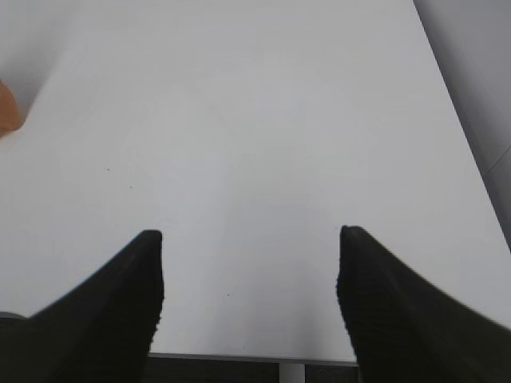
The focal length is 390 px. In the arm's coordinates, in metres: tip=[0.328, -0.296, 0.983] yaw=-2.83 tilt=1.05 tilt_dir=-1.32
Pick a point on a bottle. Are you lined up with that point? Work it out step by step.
Bottle: pixel (9, 106)
Spot straight below the gripper: (221, 378)
Error right in the picture ≈ -0.223 m
Error up in the picture ≈ 0.246 m
Picture right, in the arm's axes = (cos(yaw), sin(yaw)) = (cos(-2.83), sin(-2.83)) = (-0.952, -0.307)
Picture up, in the arm's axes = (-sin(yaw), cos(yaw)) = (0.307, -0.952)
Move = error right × picture right + error up × picture up = -0.223 × (-0.952, -0.307) + 0.246 × (0.307, -0.952) = (0.288, -0.166) m
Target = tip + move = (0.328, -0.296) + (0.288, -0.166) = (0.616, -0.462) m
Distance to move = √(0.288² + (-0.166)²) = 0.332 m
Lined up (within 0.02 m)? 0.332 ≥ 0.02, so no
